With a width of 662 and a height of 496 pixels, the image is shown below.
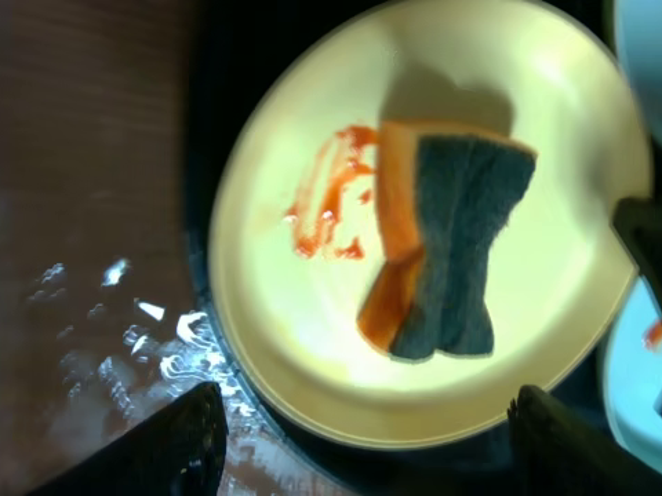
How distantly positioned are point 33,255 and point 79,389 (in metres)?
0.057

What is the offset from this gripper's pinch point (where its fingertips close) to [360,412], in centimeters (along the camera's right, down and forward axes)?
(0.7, 4.2, 11.1)

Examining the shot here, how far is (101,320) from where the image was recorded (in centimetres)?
17.7

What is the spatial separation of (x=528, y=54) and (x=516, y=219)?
69 millimetres

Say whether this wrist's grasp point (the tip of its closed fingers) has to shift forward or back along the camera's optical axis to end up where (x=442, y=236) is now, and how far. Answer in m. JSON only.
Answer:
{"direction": "forward", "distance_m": 0.059}

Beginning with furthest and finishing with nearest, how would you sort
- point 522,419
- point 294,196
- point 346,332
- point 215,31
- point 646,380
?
point 646,380, point 346,332, point 294,196, point 215,31, point 522,419

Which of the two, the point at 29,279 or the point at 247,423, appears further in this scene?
the point at 247,423

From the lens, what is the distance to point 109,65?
149 mm

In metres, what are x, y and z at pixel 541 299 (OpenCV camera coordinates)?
(0.103, 0.025, 0.212)

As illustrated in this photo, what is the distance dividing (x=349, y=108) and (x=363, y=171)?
0.079ft

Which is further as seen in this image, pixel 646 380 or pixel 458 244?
pixel 646 380

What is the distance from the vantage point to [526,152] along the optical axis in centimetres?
15.0

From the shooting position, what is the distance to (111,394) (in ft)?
0.618

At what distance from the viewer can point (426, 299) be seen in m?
0.160

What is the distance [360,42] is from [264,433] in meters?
0.173

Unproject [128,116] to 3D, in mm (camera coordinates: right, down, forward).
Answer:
(-67, -44, 155)

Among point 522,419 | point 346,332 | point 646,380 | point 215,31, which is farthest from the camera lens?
point 646,380

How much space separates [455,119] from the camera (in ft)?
0.571

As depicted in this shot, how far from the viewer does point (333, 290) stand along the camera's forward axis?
0.612 feet

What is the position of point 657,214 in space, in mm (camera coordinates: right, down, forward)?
(130, -14, 167)

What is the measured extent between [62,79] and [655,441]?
0.348 metres

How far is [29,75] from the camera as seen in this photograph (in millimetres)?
146

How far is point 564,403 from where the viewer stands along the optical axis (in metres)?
0.239

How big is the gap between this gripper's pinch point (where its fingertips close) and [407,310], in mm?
72

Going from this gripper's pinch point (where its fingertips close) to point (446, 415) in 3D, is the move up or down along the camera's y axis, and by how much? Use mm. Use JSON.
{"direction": "down", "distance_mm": 48}

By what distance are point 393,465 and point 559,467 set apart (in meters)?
0.173
